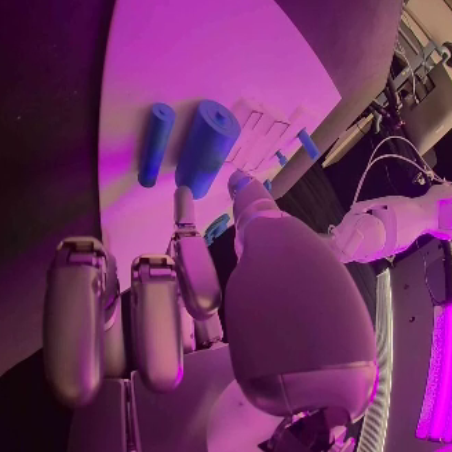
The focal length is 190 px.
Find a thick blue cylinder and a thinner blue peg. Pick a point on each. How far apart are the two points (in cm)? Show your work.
Thick blue cylinder: at (206, 148), depth ≈ 11.5 cm
Thinner blue peg: at (157, 141), depth ≈ 9.7 cm
Gap across the image ≈ 2.7 cm
Depth gap = 11.5 - 9.7 = 1.8 cm
Straight-line distance = √(gap across the image² + depth gap²) = √(2.7² + 1.8²) = 3.2 cm
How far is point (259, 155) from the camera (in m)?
0.203
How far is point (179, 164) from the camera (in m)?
0.138
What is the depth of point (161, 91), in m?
0.089
